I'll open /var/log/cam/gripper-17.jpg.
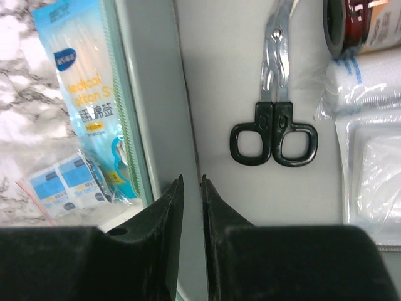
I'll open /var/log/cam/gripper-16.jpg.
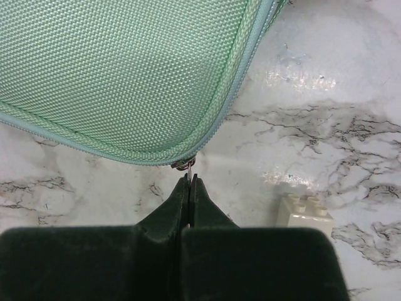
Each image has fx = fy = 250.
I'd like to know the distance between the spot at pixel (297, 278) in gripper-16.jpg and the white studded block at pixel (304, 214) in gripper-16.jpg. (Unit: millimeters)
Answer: about 164 millimeters
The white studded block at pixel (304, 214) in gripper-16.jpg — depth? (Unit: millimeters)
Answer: about 178 millimeters
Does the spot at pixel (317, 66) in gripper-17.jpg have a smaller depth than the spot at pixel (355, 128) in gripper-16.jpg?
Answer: yep
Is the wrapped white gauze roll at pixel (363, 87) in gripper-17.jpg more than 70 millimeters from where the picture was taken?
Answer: yep
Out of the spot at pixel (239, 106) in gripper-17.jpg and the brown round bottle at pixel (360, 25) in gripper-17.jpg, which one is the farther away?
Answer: the spot at pixel (239, 106) in gripper-17.jpg
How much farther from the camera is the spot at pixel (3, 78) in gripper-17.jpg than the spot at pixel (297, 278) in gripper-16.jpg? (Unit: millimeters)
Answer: 200 millimeters
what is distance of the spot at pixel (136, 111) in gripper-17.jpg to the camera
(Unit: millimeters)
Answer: about 121 millimeters
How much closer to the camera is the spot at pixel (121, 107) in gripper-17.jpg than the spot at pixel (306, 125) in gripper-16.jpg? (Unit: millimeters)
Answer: 73 millimeters
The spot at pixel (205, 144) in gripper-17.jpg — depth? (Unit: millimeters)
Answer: about 202 millimeters
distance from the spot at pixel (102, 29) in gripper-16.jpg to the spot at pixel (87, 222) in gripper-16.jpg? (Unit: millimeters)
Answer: about 190 millimeters
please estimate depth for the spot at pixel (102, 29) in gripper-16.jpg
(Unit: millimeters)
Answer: about 99 millimeters
